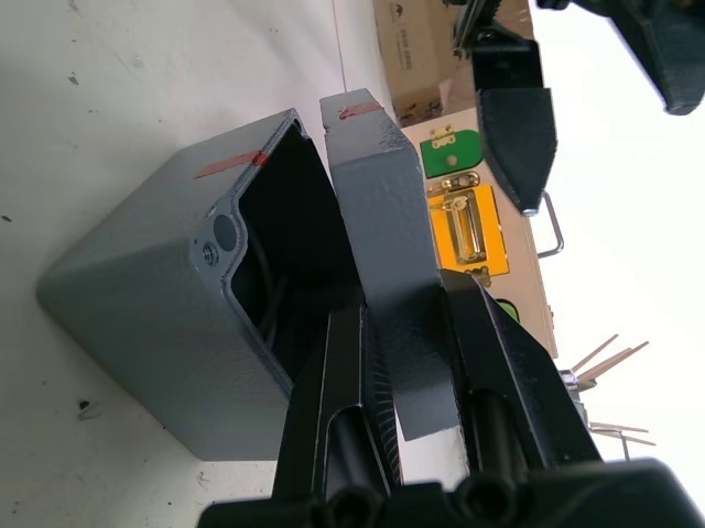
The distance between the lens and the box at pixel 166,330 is 8 centimetres.
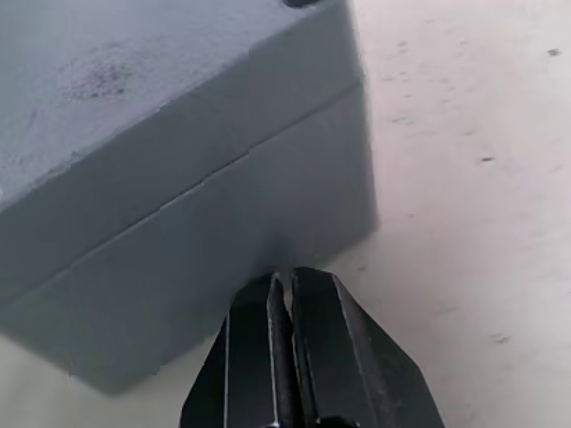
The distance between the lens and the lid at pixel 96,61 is 8 centimetres.
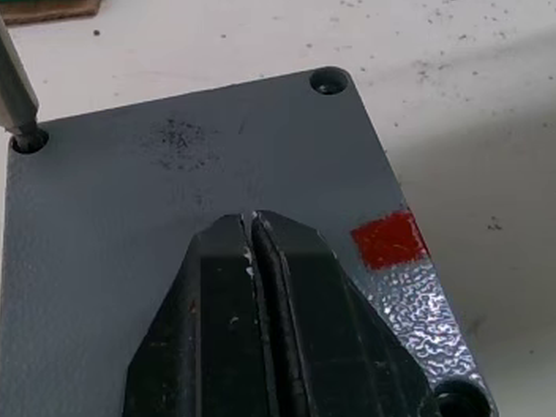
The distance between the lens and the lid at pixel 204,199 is 11 centimetres.
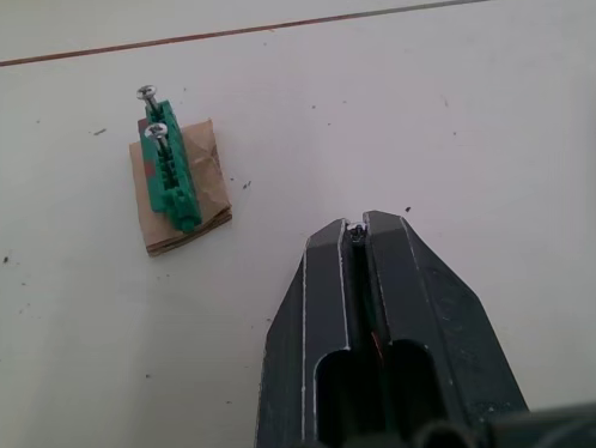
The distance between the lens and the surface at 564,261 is 10 centimetres.
